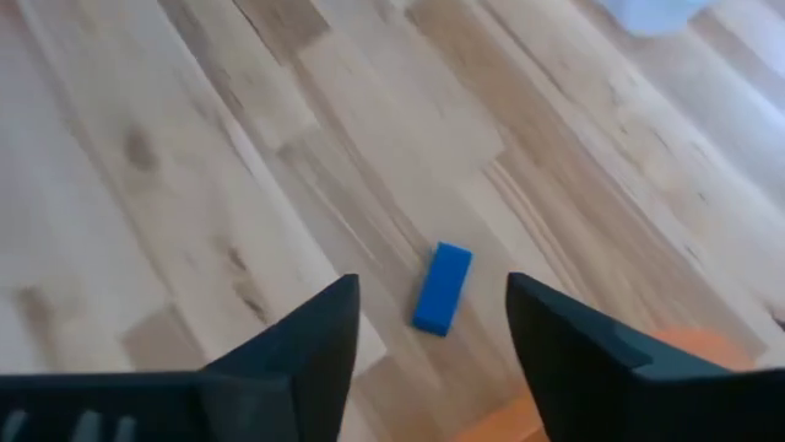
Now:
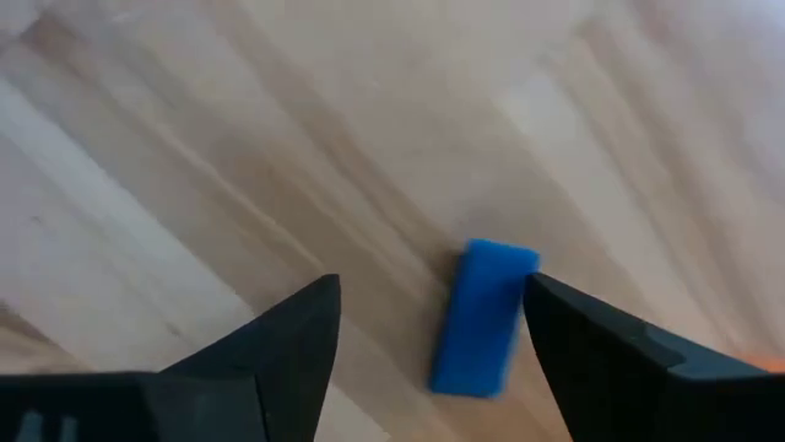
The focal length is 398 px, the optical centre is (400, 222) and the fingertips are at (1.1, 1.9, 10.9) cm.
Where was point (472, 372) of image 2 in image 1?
[436, 316]
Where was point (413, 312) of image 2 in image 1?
[408, 277]
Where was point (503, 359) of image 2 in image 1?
[453, 310]
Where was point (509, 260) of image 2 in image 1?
[457, 254]
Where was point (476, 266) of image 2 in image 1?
[440, 255]
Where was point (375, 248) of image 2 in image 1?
[393, 243]
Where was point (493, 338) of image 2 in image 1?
[449, 296]
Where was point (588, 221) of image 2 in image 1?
[499, 239]
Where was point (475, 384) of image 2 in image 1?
[437, 323]
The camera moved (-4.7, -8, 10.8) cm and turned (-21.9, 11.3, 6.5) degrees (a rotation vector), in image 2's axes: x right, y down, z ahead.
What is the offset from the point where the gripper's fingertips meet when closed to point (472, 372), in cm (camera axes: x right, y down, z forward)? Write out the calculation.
Same point in image 1: (436, 316)
Lens distortion: small
Corrected for the turn = (436, 316) rotated by (21.9, -11.3, -6.5) degrees = (358, 161)
Shift in y = 161 - 372 = -211 px
Pixels from centre = 161 - 222 = -61 px
Depth = (focal length * move down - pixels from centre * move ahead) / shift = (398 * (-8) - (-61) * 10.8) / (-211) = (-3184 - (-658.8)) / (-211) = -2525.2 / (-211) = 12.0 cm
Right of the camera = (x - centre x) * depth / focal length = (472 - 400) * 12.0 / 398 = 2.2 cm
Down from the camera = (y - centre y) * depth / focal length = (372 - 222) * 12.0 / 398 = 4.5 cm
From the fingertips = (right, down, depth) - fingertips = (2.2, 4.5, 12.0) - (1.1, 1.9, 10.9) = (1.1, 2.6, 1.1) cm
Between the fingers? no
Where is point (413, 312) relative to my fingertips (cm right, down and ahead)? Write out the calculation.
Same point in image 1: (408, 277)
Lens distortion: small
Corrected for the turn = (408, 277) rotated by (21.9, -11.3, -6.5) degrees = (325, 125)
Shift in y = 125 - 312 = -187 px
Pixels from centre = 125 - 222 = -97 px
Depth = (focal length * move down - pixels from centre * move ahead) / shift = (398 * (-8) - (-97) * 10.8) / (-187) = (-3184 - (-1047.6)) / (-187) = -2136.4 / (-187) = 11.4 cm
Right of the camera = (x - centre x) * depth / focal length = (413 - 400) * 11.4 / 398 = 0.4 cm
Down from the camera = (y - centre y) * depth / focal length = (312 - 222) * 11.4 / 398 = 2.6 cm
From the fingertips = (right, down, depth) - fingertips = (0.4, 2.6, 11.4) - (1.1, 1.9, 10.9) = (-0.7, 0.7, 0.5) cm
Between the fingers? yes
